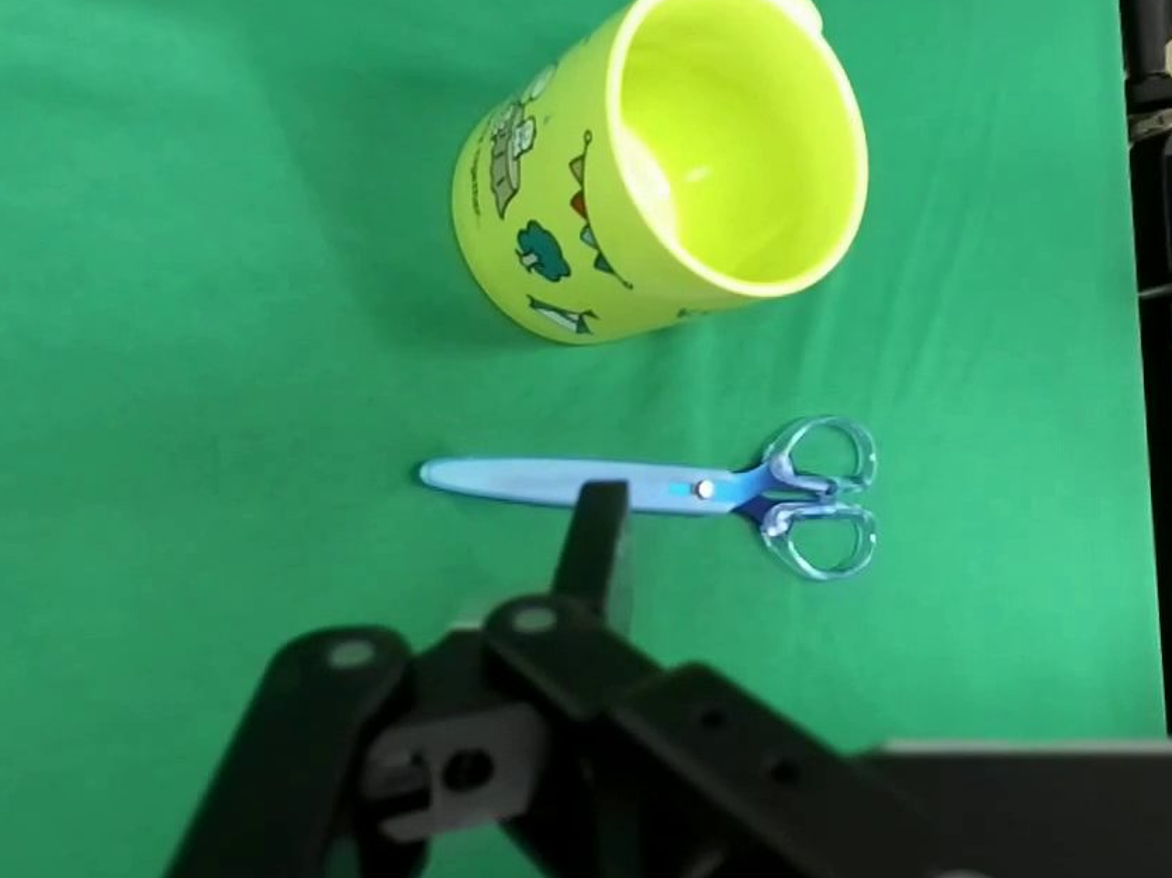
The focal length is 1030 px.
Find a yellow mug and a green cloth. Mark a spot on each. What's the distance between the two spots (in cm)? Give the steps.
Yellow mug: pixel (661, 175), depth: about 35.2 cm
Green cloth: pixel (161, 336), depth: about 26.3 cm
Gap across the image: about 13.7 cm
Depth gap = 35.2 - 26.3 = 8.9 cm
Total distance = sqrt(gap across the image^2 + depth gap^2) = sqrt(13.7^2 + 8.9^2) = 16.3 cm
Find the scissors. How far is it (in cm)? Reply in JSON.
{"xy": [780, 495], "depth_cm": 38.3}
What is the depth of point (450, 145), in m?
0.32
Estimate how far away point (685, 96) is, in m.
0.32
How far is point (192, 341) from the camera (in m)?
0.27
